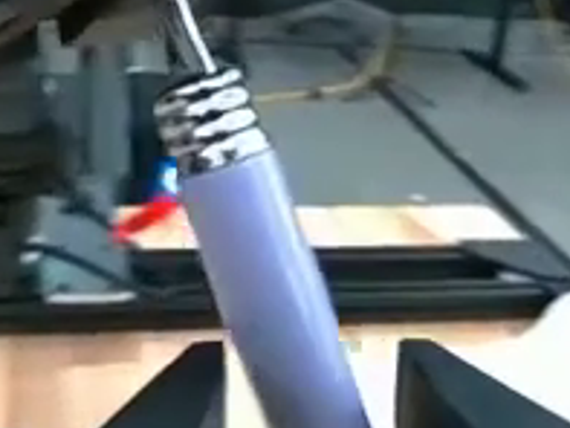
The segment joining point (444, 24) and the lavender handle located at (296, 380) has a length of 4.90 m.
Measured from the camera, the farther of point (444, 24) and the lavender handle located at (296, 380) is point (444, 24).
Point (470, 56) lies at a distance from point (96, 400) of about 4.59 m.
From the viewpoint of this photo, point (302, 44) is 4.68 m away.
Measured from the camera, point (166, 342) is 0.55 m away.
From the lens, point (499, 186) is about 3.26 m away.
